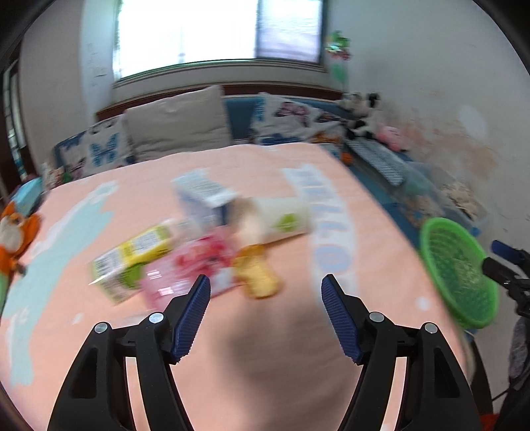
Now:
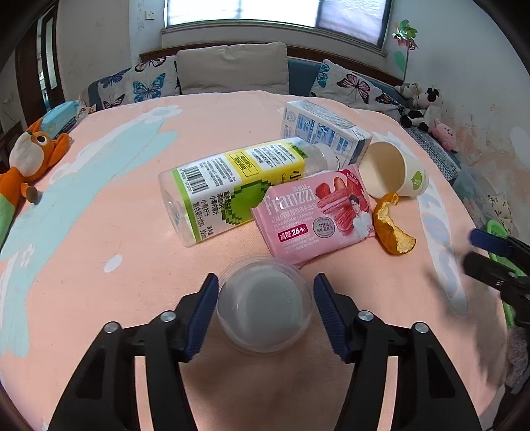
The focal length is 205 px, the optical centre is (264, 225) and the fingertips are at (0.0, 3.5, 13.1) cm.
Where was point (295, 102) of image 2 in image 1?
[181, 178]
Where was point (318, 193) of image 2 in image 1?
[178, 263]
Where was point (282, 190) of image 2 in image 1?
[153, 266]
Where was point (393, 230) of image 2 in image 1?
[249, 280]
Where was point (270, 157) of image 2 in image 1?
[145, 244]
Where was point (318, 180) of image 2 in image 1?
[180, 252]
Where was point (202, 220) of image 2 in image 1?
[111, 291]
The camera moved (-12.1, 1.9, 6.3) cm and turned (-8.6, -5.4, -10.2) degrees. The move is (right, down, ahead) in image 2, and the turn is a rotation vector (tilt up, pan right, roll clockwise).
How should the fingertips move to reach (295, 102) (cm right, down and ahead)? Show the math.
In image 1: (181, 178)
Lens distortion: too large to triangulate
Depth by eye ≈ 21.9 cm
Right of the camera ≈ 3.9 cm
Down from the camera ≈ -15.3 cm
From the fingertips = (right, down, depth) - fingertips = (3.9, -15.3, 21.9) - (0.0, 3.5, 13.1) = (3.9, -18.8, 8.8) cm
If I closed now, would that point be between the fingertips? no
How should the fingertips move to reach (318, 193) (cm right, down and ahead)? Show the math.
In image 1: (178, 263)
Lens distortion: too large to triangulate
Depth by eye ≈ 15.7 cm
Right of the camera ≈ 4.3 cm
Down from the camera ≈ -2.6 cm
From the fingertips = (right, down, depth) - fingertips = (4.3, -2.6, 15.7) - (0.0, 3.5, 13.1) = (4.3, -6.1, 2.6) cm
If I closed now, would that point be between the fingertips? no
